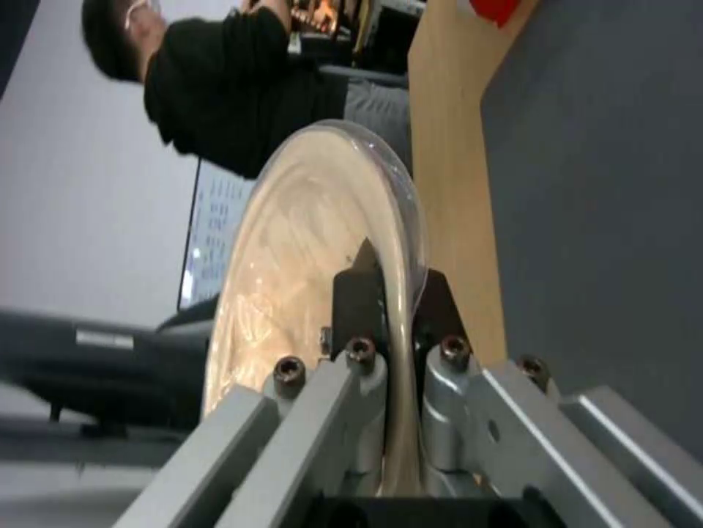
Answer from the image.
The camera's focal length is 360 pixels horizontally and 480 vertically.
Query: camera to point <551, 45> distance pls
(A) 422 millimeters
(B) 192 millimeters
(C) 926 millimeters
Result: A
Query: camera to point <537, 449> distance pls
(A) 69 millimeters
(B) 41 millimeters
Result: A
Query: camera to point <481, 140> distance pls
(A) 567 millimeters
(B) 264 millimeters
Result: A
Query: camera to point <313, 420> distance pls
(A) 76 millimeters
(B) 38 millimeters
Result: A
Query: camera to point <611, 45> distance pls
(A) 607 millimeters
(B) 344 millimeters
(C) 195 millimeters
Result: B
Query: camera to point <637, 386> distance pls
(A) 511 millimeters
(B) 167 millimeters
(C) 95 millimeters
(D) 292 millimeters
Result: D
